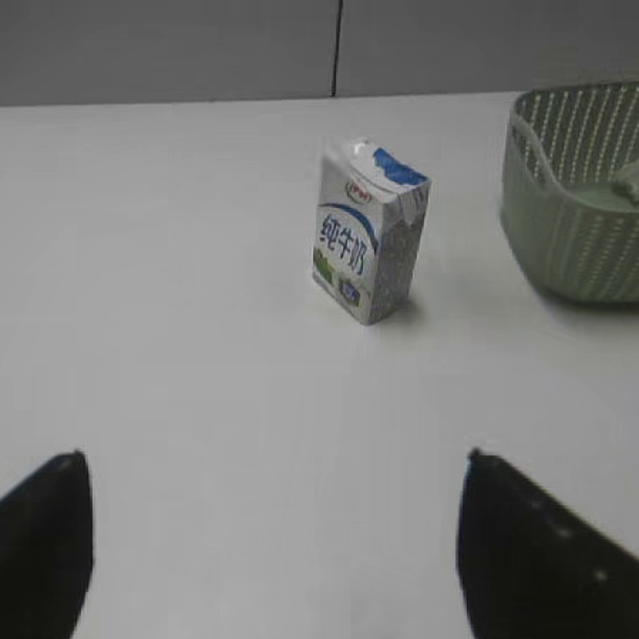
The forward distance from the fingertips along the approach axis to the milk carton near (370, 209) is 332 millimeters.
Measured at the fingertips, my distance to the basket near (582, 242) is 395 millimeters.
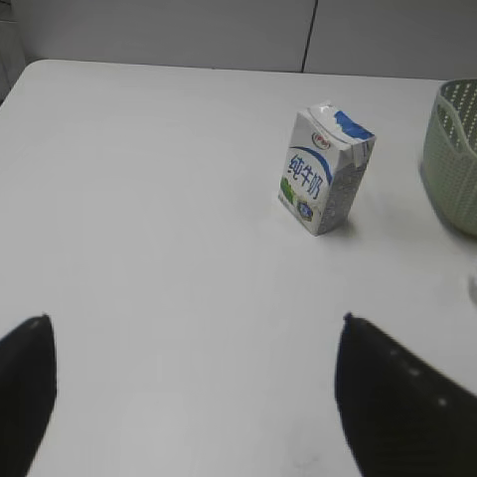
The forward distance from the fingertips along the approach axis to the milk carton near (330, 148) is 317 millimeters.
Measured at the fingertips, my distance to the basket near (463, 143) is 411 millimeters.
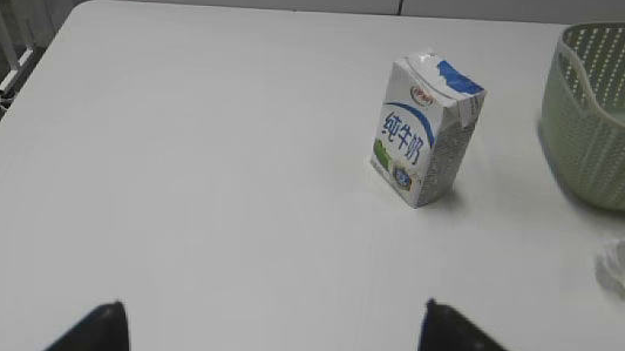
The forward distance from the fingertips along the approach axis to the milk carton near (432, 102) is 317 millimeters.
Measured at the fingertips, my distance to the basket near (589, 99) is 411 millimeters.
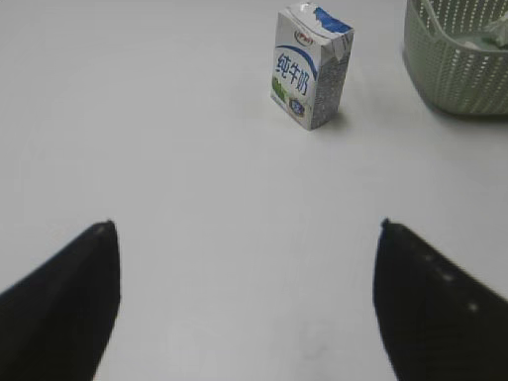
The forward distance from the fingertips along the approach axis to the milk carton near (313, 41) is 326 millimeters.
